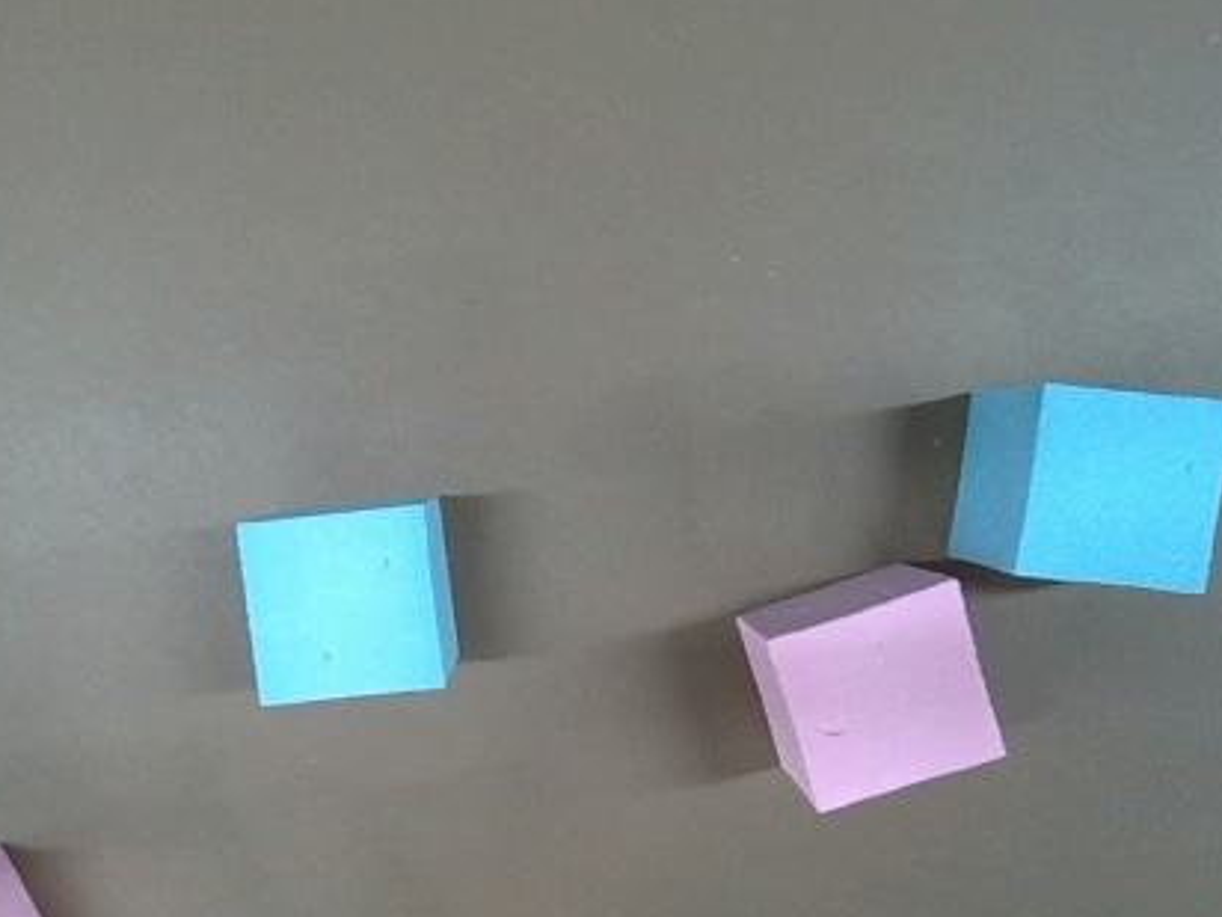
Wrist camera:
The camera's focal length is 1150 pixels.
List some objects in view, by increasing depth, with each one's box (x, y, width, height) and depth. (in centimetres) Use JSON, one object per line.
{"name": "pink cube", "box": [739, 564, 266, 249], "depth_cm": 36.2}
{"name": "blue cube", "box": [237, 499, 223, 207], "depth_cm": 36.6}

